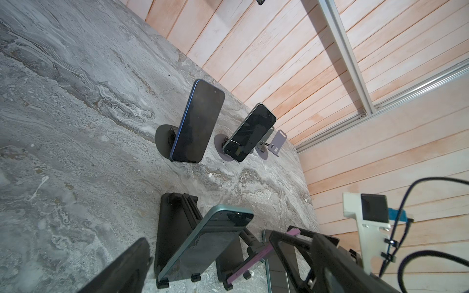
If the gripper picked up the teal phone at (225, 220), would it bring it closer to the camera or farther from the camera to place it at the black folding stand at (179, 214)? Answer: Farther.
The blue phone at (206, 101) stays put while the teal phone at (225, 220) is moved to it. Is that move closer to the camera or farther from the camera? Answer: Farther.
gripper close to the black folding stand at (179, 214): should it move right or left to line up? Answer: Left.
